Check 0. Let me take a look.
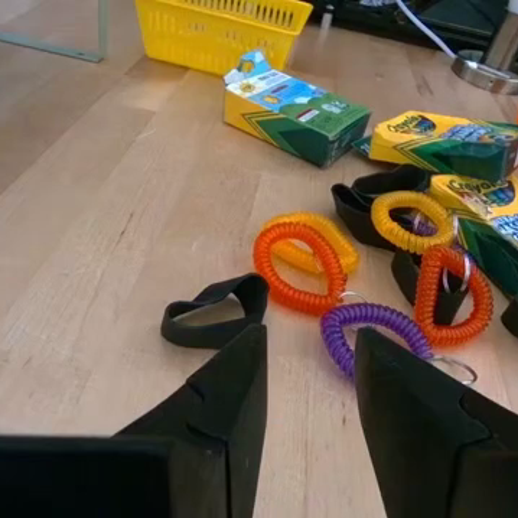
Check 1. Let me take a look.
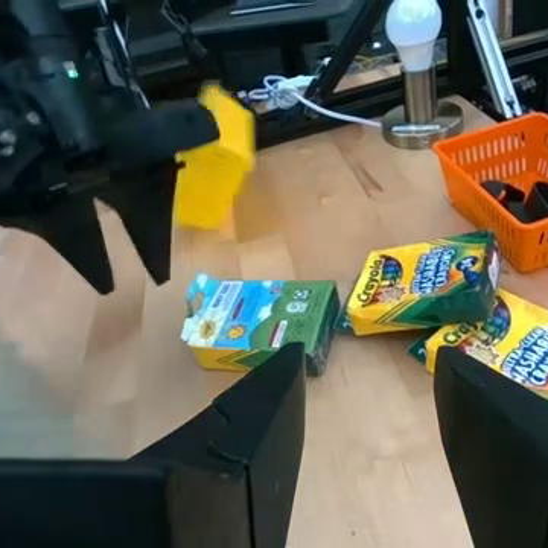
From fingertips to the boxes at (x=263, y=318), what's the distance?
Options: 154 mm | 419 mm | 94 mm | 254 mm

254 mm

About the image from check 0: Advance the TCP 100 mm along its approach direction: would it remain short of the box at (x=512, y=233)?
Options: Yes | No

Yes

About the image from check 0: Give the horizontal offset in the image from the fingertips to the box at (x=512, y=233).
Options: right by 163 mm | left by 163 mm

right by 163 mm

